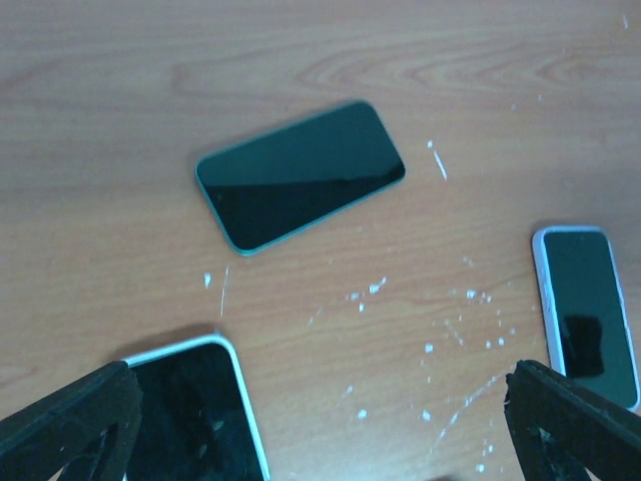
For the white-rimmed phone at (200,411) to be deleted by the crop, which half of the frame should be trimmed off, left or right? -> Left
To crop this photo so the teal phone at (300,173) stays in but the white-rimmed phone at (200,411) is cut off, which side should I trim from, right or left? -> Left
